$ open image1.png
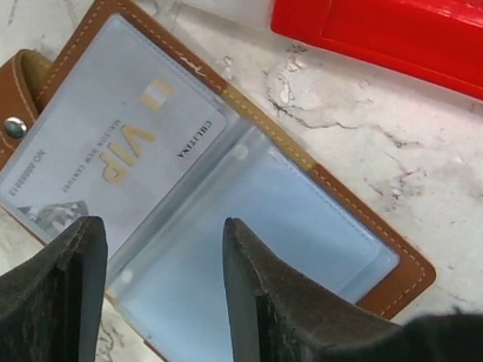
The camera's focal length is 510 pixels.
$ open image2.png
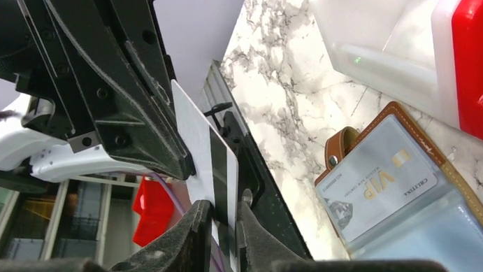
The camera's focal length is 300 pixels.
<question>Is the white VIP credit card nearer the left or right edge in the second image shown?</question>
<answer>Right.</answer>
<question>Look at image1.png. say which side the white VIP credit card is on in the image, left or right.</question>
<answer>Left.</answer>
